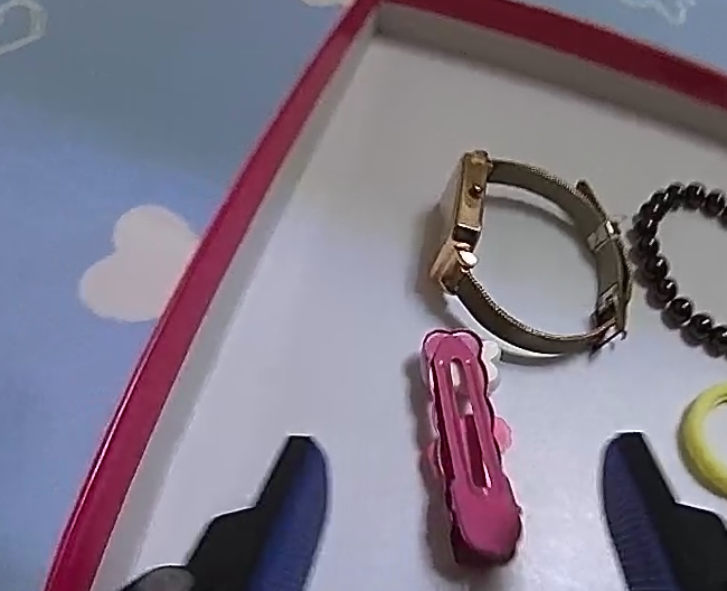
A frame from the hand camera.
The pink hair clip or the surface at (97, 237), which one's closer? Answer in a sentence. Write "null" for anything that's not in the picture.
The nearer one is the pink hair clip.
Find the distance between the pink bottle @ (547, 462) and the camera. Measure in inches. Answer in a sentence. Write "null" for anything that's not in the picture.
null
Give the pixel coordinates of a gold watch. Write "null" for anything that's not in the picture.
(531, 259)
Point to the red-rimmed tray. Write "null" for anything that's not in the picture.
(152, 366)
